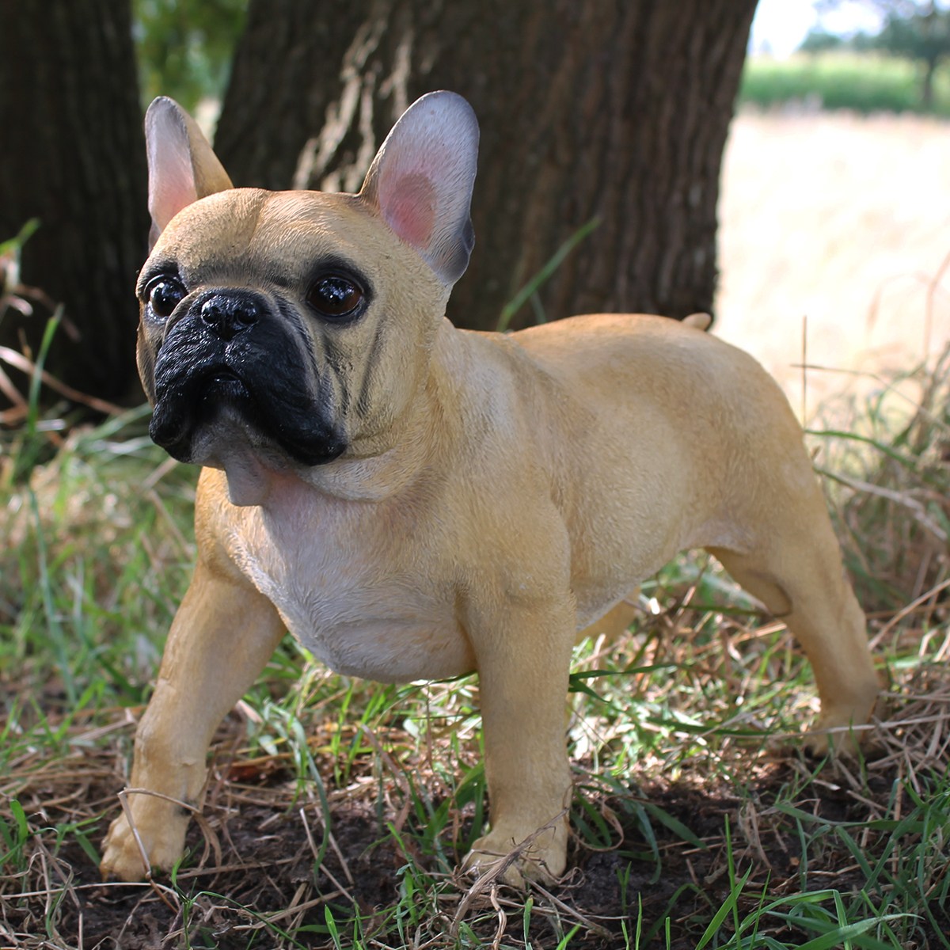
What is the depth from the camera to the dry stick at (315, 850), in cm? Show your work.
Opposite edges: (301, 808), (354, 904)
Actual span parallel to the image plane ≈ 5.3 cm
Span in pixels = √((354 − 301)² + (904 − 808)²) = 110 px
Focal length ≈ 2180 px
Depth = focal length × actual span / span in pixels = 2180 × 5.3 / 110 = 105.0 cm
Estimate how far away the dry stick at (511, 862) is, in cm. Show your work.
Opposite edges: (566, 806), (450, 933)
Actual span parallel to the image plane ≈ 7.8 cm
Span in pixels = √((566 − 450)² + (933 − 806)²) = 172 px
Depth = focal length × actual span / span in pixels = 2180 × 7.8 / 172 = 98.9 cm
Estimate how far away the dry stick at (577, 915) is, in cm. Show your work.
Opposite edges: (532, 886), (612, 938)
Actual span parallel to the image plane ≈ 4.4 cm
Span in pixels = √((612 − 532)² + (938 − 886)²) = 95 px
Depth = focal length × actual span / span in pixels = 2180 × 4.4 / 95 = 101.0 cm
